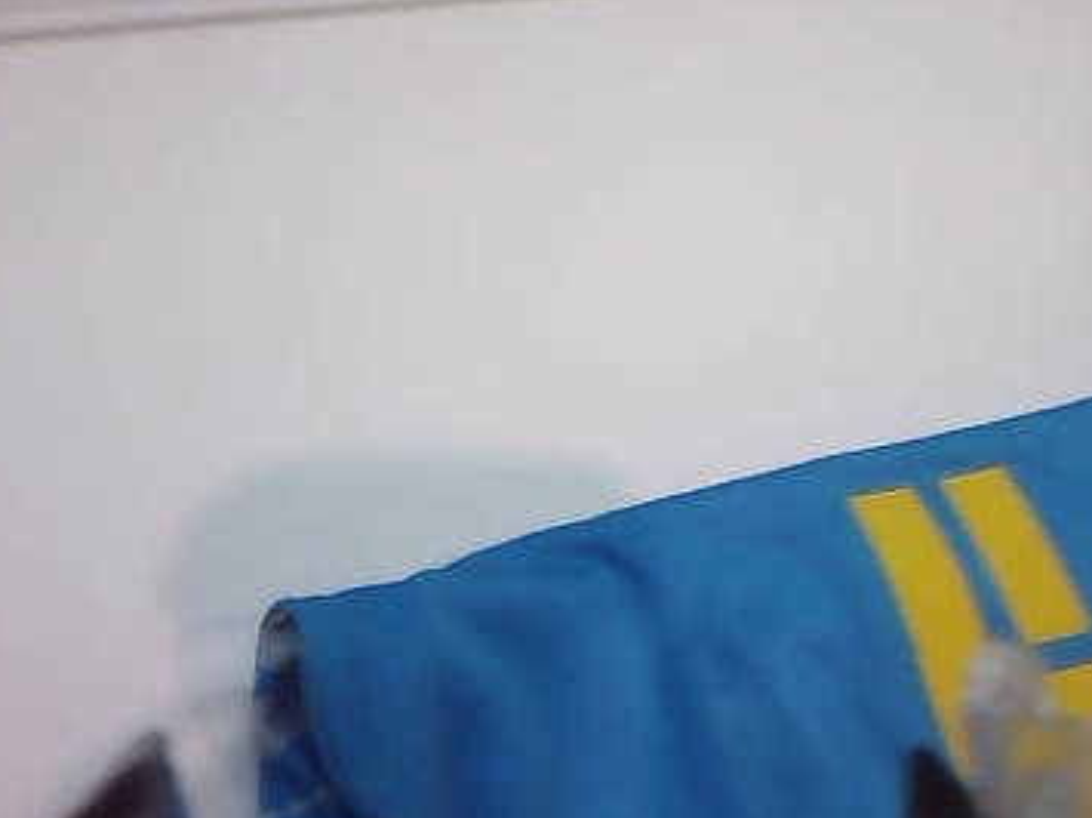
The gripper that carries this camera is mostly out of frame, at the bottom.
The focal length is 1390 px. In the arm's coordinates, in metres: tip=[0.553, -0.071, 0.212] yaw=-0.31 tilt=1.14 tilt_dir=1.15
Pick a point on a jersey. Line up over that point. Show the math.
Jersey: at (589, 733)
Spot straight below the gripper: below the image
Gap right in the image ≈ 0.031 m
Gap up in the image ≈ 0.049 m
Image right, in the arm's axes = (cos(yaw), sin(yaw)) = (cos(-0.31), sin(-0.31)) = (0.952, -0.305)
Image up, in the arm's axes = (-sin(yaw), cos(yaw)) = (0.305, 0.952)
Move = gap right × image right + gap up × image up = 0.031 × (0.952, -0.305) + 0.049 × (0.305, 0.952) = (0.044, 0.037) m
Target = tip + move = (0.553, -0.071) + (0.044, 0.037) = (0.597, -0.034) m
Length of the move = √(0.044² + 0.037²) = 0.057 m
Lined up before moving (within 0.02 m)? 0.057 ≥ 0.02, so no
